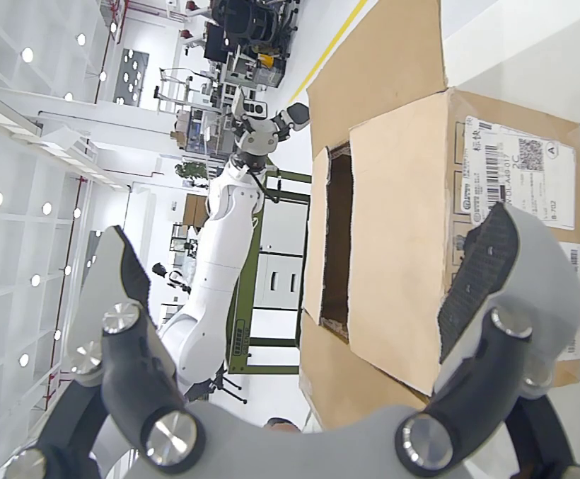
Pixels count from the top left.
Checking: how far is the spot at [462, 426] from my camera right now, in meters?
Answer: 0.063 m
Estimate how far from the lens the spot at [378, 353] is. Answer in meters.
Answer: 0.313 m
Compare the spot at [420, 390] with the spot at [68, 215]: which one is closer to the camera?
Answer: the spot at [420, 390]
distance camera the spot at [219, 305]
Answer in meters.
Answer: 0.659 m
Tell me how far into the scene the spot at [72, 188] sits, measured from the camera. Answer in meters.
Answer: 6.958 m
